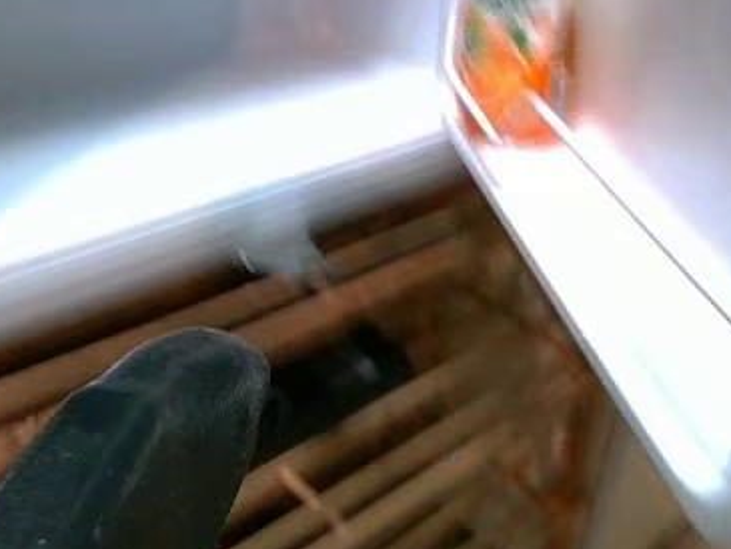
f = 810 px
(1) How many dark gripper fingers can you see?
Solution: I can see one dark gripper finger.
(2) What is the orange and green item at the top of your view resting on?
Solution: It is resting on a bright white shelf-like surface.
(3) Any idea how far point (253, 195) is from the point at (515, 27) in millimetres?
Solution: 157 millimeters
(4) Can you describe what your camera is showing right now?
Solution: A blurry view shows a dark gripper finger above brown slats, with glossy white panels or shelves around them and an orange and green item at the top right.
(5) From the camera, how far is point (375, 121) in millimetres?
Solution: 489 millimeters
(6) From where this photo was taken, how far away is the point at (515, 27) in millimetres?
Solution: 382 millimeters
